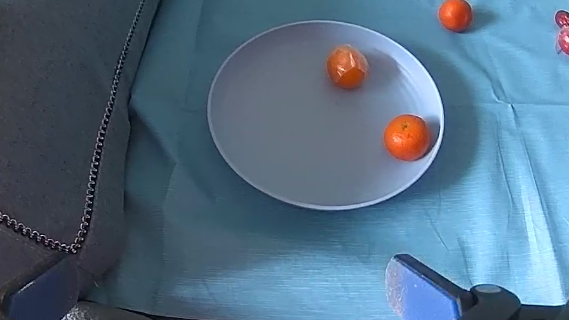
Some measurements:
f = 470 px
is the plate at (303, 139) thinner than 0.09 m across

no

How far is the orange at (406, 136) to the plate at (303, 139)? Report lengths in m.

0.085 m

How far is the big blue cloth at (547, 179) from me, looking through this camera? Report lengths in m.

0.348 m

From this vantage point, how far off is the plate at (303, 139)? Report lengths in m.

0.392 m

